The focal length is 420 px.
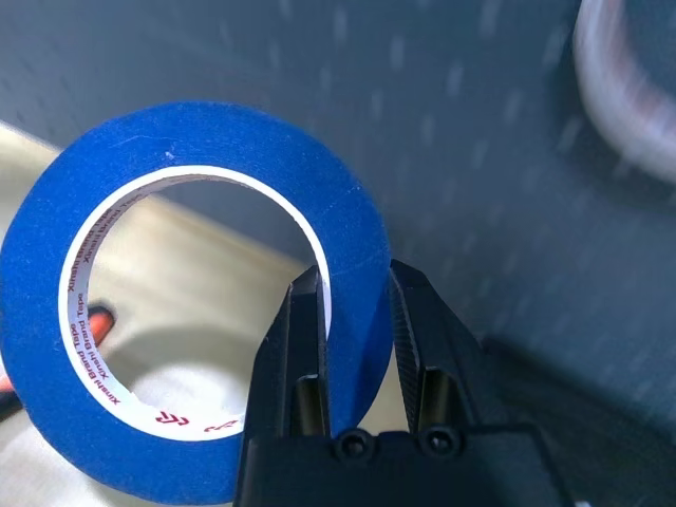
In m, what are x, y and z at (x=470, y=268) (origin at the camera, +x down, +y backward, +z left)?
(0.011, -0.271, -0.089)

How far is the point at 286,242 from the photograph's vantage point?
0.934ft

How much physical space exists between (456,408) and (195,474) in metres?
0.082

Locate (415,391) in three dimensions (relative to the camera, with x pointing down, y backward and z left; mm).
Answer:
(30, -89, -18)

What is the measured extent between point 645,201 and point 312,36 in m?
0.174

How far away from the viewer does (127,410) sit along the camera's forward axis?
12.1 centimetres

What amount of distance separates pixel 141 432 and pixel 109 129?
88 millimetres

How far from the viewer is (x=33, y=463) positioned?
194 mm

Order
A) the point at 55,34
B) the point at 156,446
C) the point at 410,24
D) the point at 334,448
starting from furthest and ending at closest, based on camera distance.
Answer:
1. the point at 55,34
2. the point at 410,24
3. the point at 156,446
4. the point at 334,448

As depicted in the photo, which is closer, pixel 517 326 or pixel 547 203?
pixel 547 203

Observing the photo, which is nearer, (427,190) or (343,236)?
(343,236)

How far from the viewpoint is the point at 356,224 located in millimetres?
127

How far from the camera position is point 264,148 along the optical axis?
0.404 ft

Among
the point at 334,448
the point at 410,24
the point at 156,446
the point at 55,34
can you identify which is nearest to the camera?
the point at 334,448

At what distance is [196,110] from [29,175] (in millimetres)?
201

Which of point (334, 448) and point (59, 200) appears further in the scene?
point (59, 200)

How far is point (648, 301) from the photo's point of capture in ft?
0.793

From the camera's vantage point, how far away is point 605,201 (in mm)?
203

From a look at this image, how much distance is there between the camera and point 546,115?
0.182 m

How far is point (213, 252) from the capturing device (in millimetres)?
271

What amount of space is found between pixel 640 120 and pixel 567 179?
0.146ft

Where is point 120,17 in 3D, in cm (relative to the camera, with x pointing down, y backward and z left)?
(-11.8, -20.8, 10.7)

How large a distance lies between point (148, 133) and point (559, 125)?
0.167 meters
